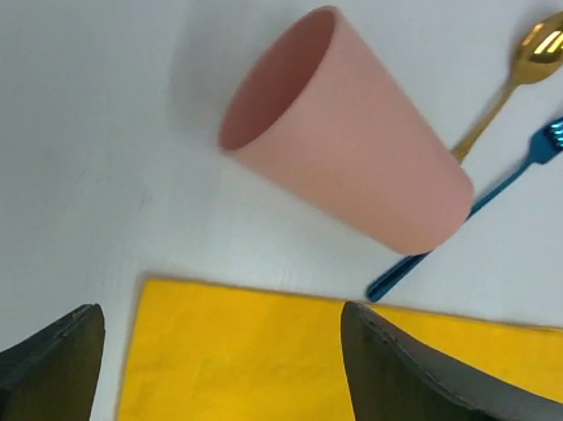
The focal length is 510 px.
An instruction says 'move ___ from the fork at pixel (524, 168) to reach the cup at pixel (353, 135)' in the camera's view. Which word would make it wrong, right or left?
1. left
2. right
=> 2
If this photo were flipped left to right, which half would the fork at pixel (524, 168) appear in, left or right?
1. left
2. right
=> 1
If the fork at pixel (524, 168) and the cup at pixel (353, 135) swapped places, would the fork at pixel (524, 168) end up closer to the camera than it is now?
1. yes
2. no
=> 1
